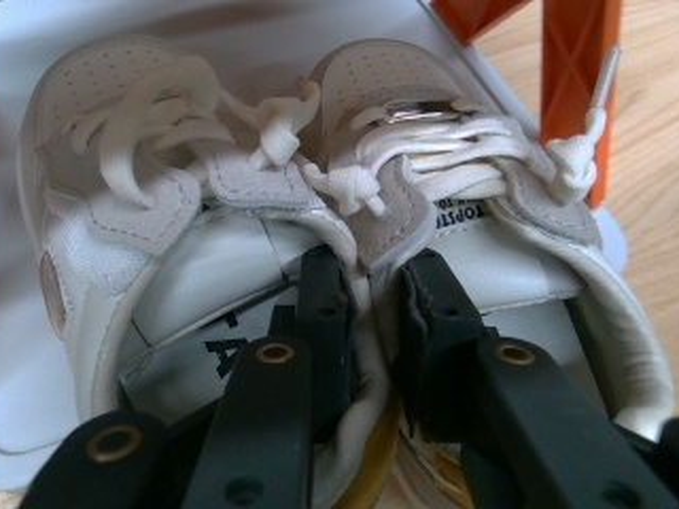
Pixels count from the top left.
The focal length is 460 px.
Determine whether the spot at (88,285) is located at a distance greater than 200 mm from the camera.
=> no
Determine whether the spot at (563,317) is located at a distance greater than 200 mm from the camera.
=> no
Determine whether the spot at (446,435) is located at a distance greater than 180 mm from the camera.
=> no
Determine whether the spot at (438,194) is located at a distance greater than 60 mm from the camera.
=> yes
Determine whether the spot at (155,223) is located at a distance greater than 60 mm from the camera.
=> yes
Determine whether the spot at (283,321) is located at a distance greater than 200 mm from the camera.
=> no
